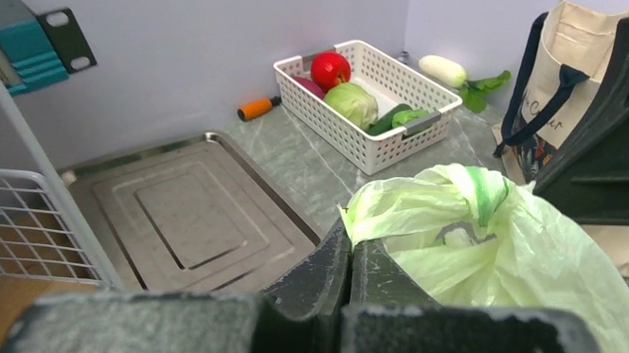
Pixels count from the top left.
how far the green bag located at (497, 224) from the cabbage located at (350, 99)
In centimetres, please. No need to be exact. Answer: 55cm
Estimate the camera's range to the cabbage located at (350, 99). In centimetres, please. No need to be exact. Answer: 68cm
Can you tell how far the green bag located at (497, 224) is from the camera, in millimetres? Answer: 157mm
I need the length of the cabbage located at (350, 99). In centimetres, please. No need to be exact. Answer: 9cm
